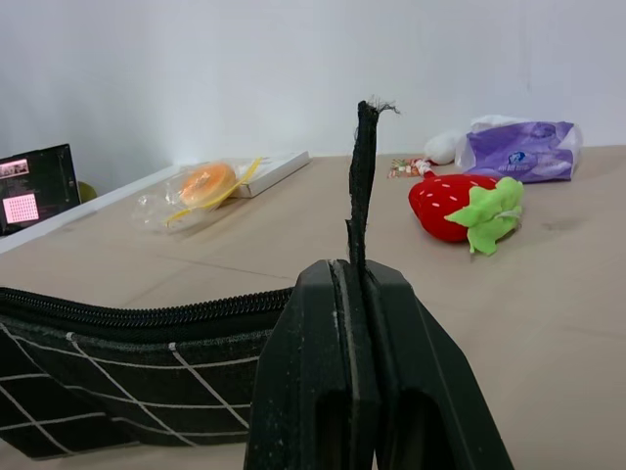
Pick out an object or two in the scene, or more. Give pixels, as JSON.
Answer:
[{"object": "black pull cord", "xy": [362, 187]}]

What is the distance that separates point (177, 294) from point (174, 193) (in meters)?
0.278

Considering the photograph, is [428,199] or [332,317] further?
[428,199]

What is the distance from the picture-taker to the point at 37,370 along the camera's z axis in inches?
7.73

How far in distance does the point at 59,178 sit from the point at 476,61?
3.331 ft

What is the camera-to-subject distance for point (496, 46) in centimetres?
52.5

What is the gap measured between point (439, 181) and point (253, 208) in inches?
11.68

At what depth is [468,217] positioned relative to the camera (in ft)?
1.087

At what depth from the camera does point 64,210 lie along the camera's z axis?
3.349ft

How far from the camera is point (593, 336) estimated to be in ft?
0.758

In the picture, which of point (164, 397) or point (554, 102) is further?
point (554, 102)

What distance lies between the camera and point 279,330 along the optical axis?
0.068 m

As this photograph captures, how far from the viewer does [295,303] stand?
2.87 inches

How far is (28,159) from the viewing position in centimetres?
101.4

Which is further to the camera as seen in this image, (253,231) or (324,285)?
(253,231)

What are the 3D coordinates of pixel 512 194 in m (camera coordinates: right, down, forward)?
(0.183, -0.038, 0.343)

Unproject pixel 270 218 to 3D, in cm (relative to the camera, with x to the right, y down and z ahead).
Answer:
(-5.0, -2.4, 53.2)

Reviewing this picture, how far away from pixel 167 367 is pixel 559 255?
305 millimetres
